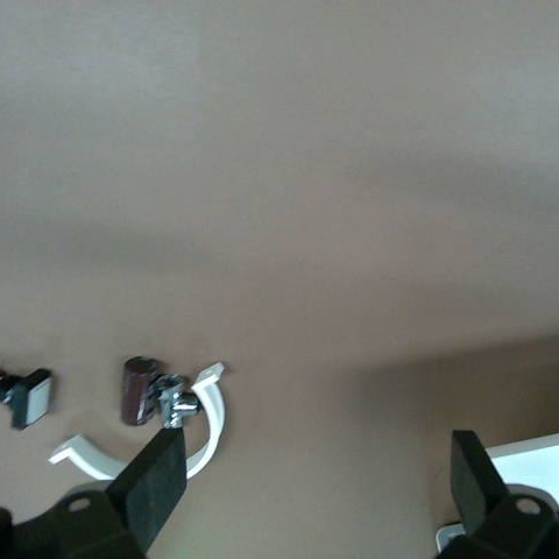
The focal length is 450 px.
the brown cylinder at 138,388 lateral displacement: left 18.3 cm
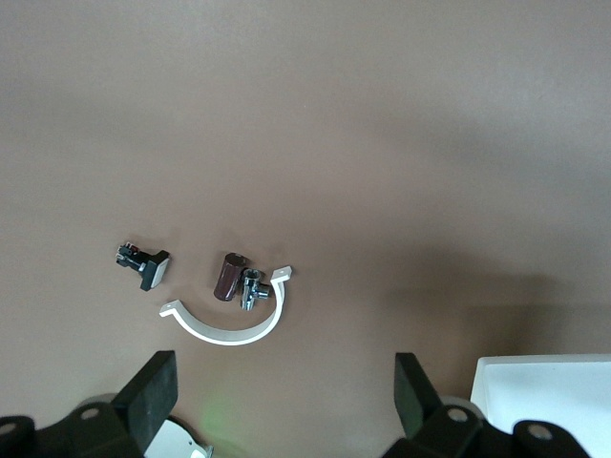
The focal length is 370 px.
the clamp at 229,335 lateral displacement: left 10.7 cm
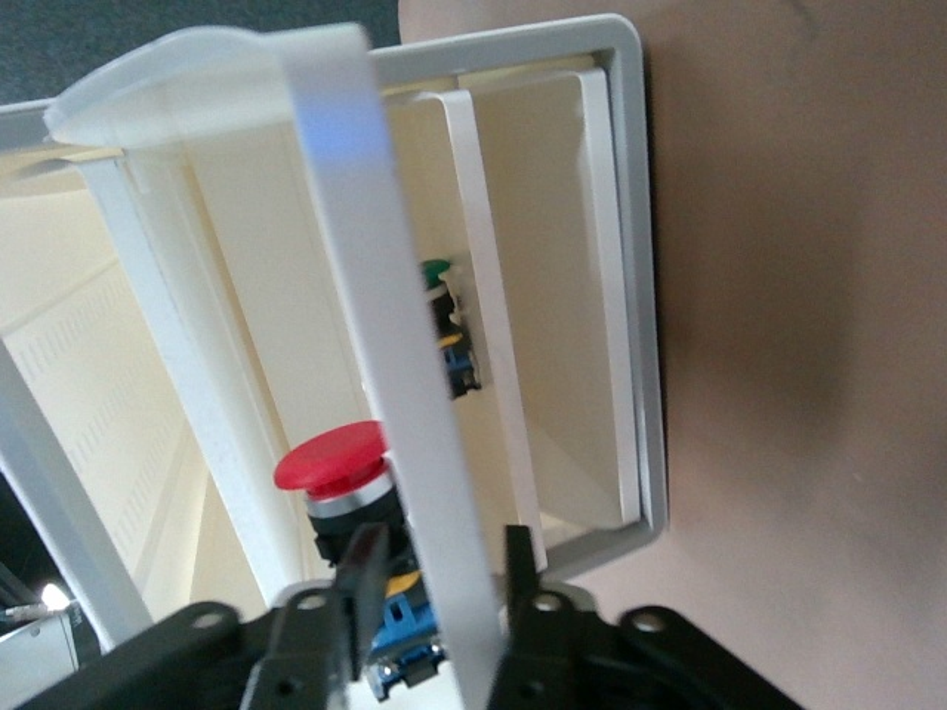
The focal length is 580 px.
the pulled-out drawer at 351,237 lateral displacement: left 1.1 cm
